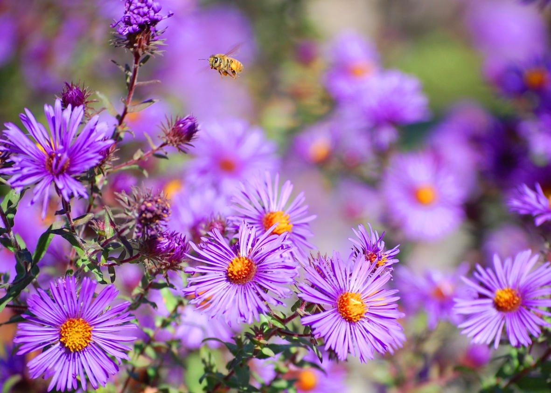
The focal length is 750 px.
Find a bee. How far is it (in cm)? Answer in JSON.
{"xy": [226, 63], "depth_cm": 28.1}
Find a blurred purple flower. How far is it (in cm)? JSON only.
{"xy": [230, 155], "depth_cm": 35.8}
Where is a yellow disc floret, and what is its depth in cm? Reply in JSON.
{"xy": [75, 334], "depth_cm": 22.7}
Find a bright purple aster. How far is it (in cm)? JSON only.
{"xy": [240, 274], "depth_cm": 22.8}
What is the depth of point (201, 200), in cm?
30.3
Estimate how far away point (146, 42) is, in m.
0.238
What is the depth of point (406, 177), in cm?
40.4
